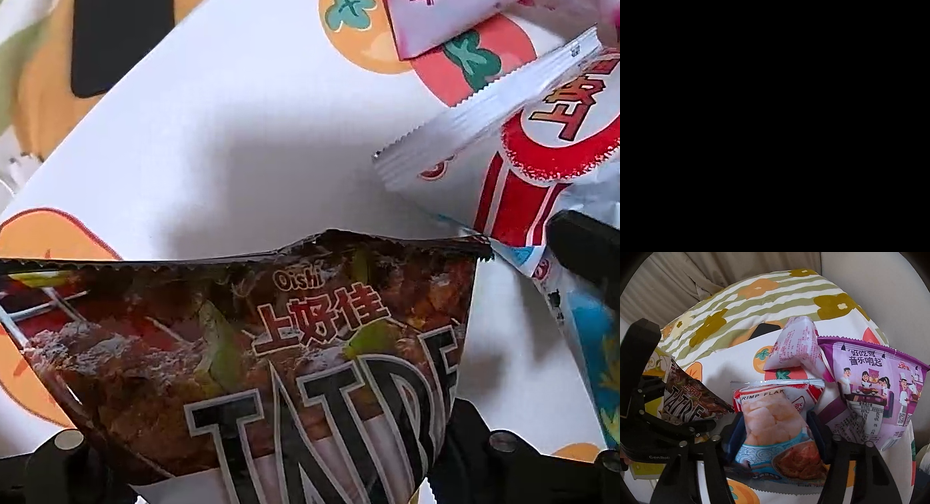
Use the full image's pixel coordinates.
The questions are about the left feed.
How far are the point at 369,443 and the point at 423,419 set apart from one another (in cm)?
1.3

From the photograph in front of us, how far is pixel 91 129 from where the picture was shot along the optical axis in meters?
0.135

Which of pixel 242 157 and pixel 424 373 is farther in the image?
pixel 242 157

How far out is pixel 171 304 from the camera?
2.89 inches

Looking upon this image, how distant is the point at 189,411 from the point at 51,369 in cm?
2.6

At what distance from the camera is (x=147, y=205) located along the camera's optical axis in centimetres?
13.6

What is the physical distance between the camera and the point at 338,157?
0.139m

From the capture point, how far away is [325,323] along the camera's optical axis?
0.080 m

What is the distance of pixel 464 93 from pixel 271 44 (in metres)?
0.075

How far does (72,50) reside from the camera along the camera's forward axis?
29.4 centimetres

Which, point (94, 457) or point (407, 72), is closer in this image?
point (94, 457)

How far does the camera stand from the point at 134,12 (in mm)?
298

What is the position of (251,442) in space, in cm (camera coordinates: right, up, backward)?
(-1.0, -3.3, -6.7)

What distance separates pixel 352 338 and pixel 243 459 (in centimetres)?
3.1

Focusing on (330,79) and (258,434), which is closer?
(258,434)

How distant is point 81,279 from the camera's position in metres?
0.068

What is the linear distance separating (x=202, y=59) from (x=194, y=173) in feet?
0.146

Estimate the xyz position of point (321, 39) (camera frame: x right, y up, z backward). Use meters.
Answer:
(0.005, 0.079, -0.139)

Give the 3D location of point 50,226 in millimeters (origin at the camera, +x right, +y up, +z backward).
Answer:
(-99, 10, -134)

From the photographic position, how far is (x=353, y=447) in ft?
0.228

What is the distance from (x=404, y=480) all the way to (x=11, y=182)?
14.63 inches
